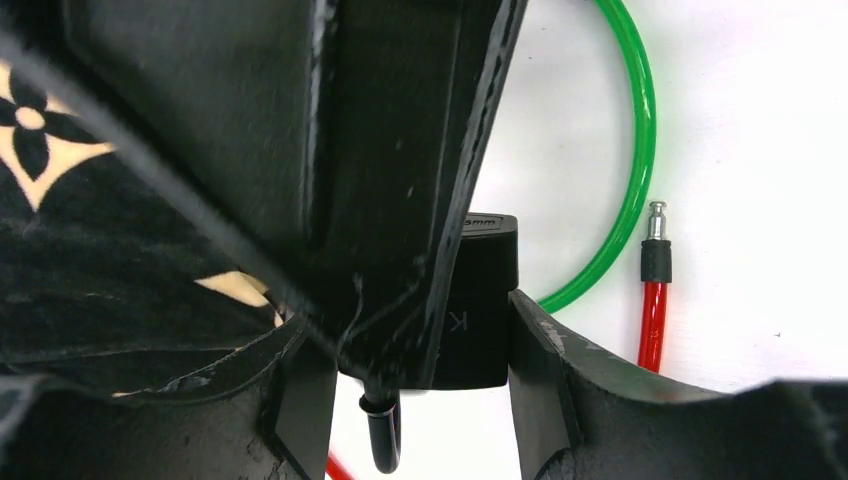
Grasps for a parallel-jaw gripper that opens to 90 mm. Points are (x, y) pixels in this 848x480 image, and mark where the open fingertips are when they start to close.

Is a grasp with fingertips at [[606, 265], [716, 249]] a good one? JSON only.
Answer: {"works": true}

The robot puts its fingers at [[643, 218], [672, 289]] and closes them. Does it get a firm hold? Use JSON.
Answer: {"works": false, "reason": "slips"}

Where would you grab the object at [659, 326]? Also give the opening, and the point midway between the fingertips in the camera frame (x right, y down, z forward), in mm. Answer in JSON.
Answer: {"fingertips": [[623, 273], [696, 283]], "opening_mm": 41, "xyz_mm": [137, 22, 260]}

